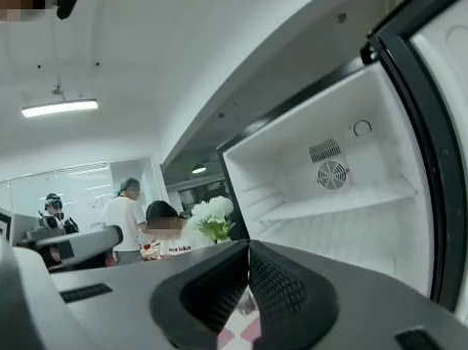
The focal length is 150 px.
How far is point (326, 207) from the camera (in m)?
0.30
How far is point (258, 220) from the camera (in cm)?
40.9
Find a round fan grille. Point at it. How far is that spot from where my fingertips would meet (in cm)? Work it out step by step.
Where the fingertips would meet: at (240, 240), depth: about 10.7 cm
Round fan grille: at (333, 174), depth: about 40.7 cm
Forward = object depth - fingertip depth = 40.7 - 10.7 = 30.0 cm
Right of the fingertips: about 24.2 cm
Down from the fingertips: about -3.5 cm
Total distance = sqrt(forward^2 + right^2 + down^2) = sqrt(30.0^2 + 24.2^2 + (-3.5)^2) = 38.7 cm
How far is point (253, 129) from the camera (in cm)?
32.0
